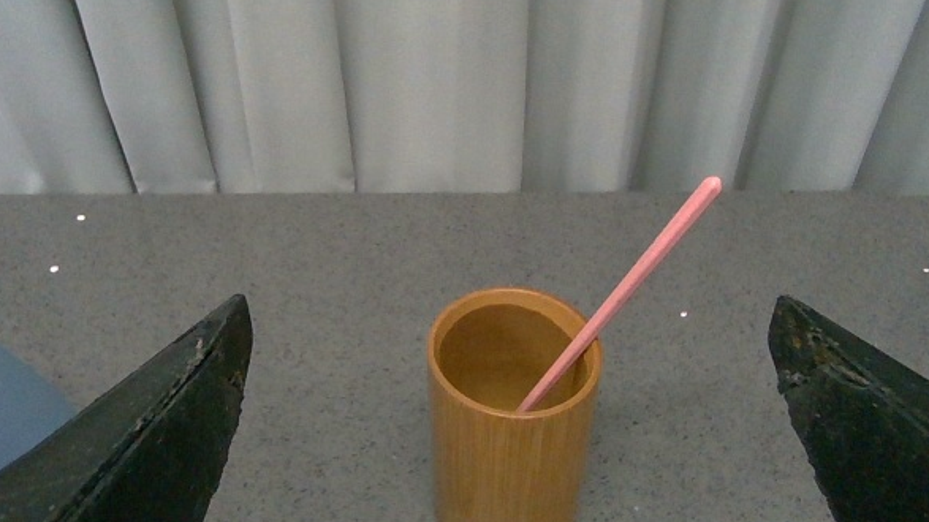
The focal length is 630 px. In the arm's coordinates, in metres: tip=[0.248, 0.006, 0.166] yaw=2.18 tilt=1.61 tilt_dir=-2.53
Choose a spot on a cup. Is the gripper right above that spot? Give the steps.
Cup: pixel (507, 467)
Spot straight below the gripper: below the image
Offset right in the image: about 0.013 m
Offset up in the image: about 0.110 m
Image right, in the arm's axes = (cos(yaw), sin(yaw)) = (cos(2.18), sin(2.18)) = (-0.572, 0.820)
Image up, in the arm's axes = (-sin(yaw), cos(yaw)) = (-0.820, -0.572)
Move = offset right * image right + offset up * image up = 0.013 * (-0.572, 0.820) + 0.110 * (-0.820, -0.572) = (-0.098, -0.052) m
New position = tip + move = (0.248, 0.006) + (-0.098, -0.052) = (0.150, -0.046) m
Distance to move = sqrt((-0.098)^2 + (-0.052)^2) = 0.111 m
Lined up (within 0.02 m)? 0.111 >= 0.02, so no
